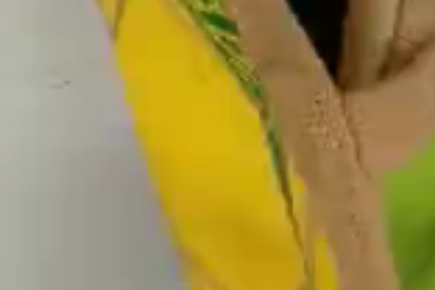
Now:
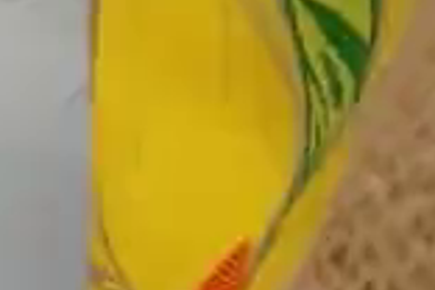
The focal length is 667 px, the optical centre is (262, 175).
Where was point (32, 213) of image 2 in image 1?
[132, 234]
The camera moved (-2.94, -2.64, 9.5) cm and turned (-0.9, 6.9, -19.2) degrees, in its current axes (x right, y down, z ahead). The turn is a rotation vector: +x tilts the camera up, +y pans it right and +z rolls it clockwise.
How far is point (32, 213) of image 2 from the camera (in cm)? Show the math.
Match in image 1: (132, 234)
Lens distortion: small
Corrected for the turn = (132, 234) rotated by (0.9, -6.9, 19.2) degrees = (37, 164)
Parallax in y = 164 − 213 = -49 px
Pixels from centre = 164 − 175 = -11 px
Depth = (focal length × move down − pixels from centre × move ahead) / parallax = (667 × (-2.64) − (-11) × 9.5) / (-49) = (-1760.88 − (-104.5)) / (-49) = -1656.38 / (-49) = 33.8 cm
